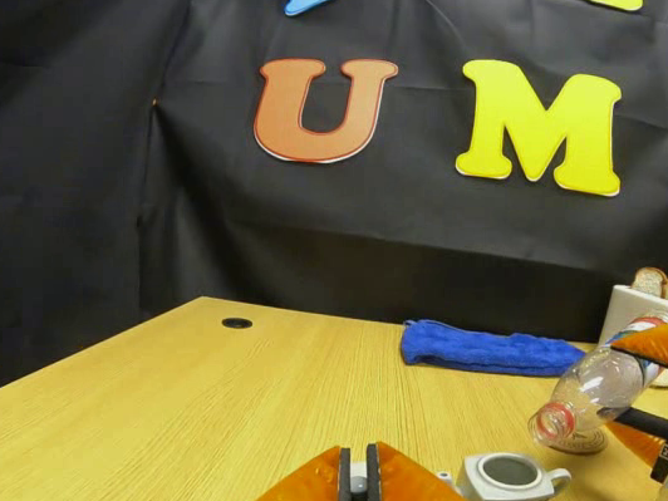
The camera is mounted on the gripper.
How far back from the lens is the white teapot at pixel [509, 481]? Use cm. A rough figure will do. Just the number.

20

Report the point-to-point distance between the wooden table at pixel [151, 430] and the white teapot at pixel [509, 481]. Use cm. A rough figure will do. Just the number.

29

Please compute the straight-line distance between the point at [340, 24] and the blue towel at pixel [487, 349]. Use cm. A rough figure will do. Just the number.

87

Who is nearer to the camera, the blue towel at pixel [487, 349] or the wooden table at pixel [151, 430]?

wooden table

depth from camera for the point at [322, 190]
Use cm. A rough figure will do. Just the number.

80

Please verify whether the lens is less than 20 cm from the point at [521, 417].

no

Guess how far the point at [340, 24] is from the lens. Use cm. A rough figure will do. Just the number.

84

